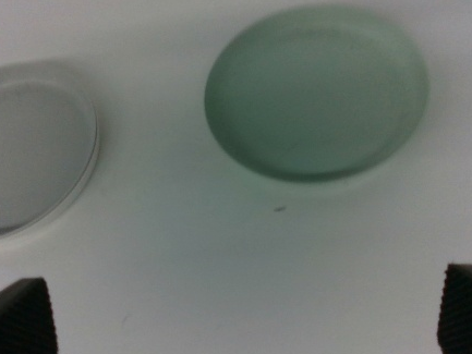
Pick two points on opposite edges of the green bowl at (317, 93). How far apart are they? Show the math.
True span ≈ 19.0 cm
Opposite edges: (204, 94), (428, 94)
Span in pixels = 428 - 204 = 224 px
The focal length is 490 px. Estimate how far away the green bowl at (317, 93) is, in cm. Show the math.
Distance from the camera = focal length · true span / span in pixels = 490 · 19.0 / 224 = 41.6 cm
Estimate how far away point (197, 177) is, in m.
0.424
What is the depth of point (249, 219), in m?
0.397
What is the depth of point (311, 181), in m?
0.399
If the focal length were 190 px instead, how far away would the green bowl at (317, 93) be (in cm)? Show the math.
Distance from the camera = focal length · true span / span in pixels = 190 · 19.0 / 224 = 16.1 cm
